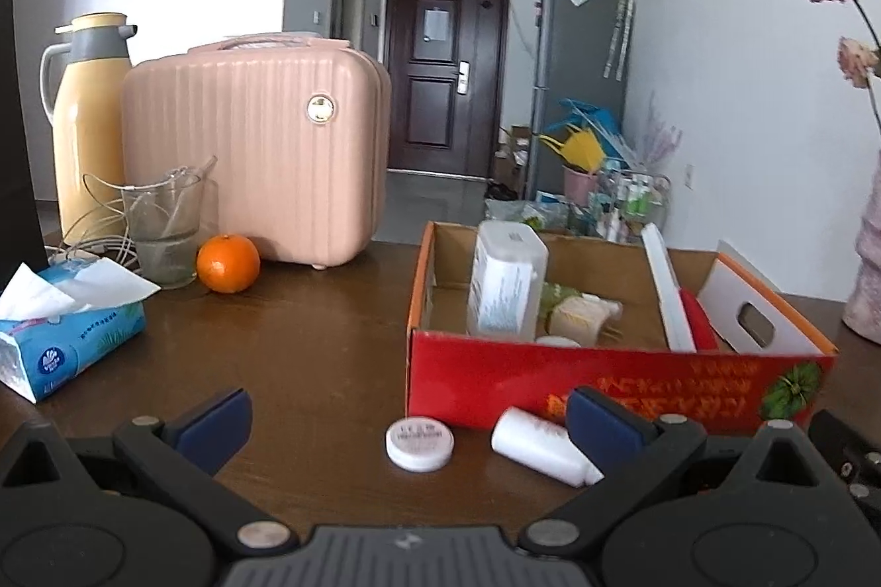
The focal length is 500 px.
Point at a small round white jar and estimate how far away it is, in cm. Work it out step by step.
Pixel: (420, 442)
Endpoints: (385, 445), (454, 445)
Size in pixels = 454 - 385 = 69 px
Physical size ~ 4.1 cm
Distance = focal length * physical size / size in pixels = 500 * 4.1 / 69 = 29.7 cm
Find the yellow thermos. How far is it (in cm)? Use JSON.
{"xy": [89, 120], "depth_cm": 51.0}
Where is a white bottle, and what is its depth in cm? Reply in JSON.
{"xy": [543, 447], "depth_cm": 26.5}
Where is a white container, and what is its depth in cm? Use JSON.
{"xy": [506, 278], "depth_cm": 32.2}
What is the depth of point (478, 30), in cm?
430.2
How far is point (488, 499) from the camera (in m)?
0.255
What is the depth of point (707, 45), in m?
1.489
